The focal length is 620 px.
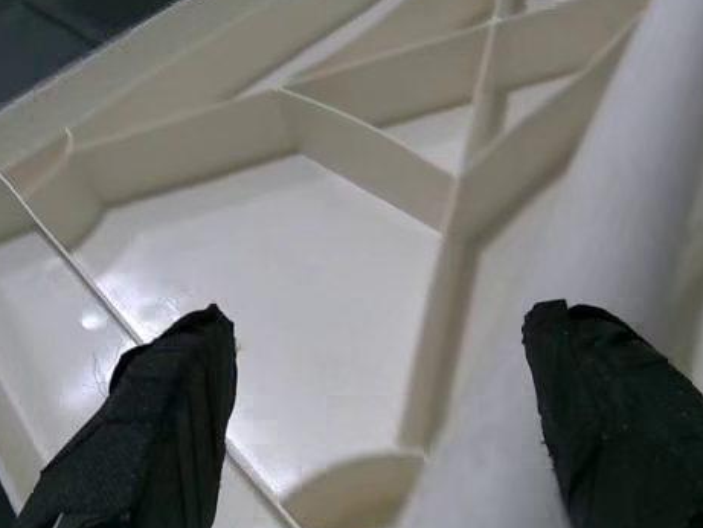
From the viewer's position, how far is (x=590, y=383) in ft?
0.255

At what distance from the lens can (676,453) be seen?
0.064m

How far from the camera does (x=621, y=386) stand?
0.242ft

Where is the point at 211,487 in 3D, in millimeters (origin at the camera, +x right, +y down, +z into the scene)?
(-19, 31, 83)

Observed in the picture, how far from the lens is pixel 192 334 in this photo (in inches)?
3.47

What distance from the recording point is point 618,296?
0.130 meters

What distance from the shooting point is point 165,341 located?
8.6 cm

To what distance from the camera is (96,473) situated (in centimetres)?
6.1

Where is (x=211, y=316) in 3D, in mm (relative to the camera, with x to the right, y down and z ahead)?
(-22, 8, 96)

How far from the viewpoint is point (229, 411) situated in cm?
9.6

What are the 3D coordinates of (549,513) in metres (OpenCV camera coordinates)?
(0.031, 0.039, 0.096)

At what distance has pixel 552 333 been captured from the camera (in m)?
0.091

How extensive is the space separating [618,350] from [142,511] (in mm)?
61

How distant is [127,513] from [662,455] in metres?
0.054
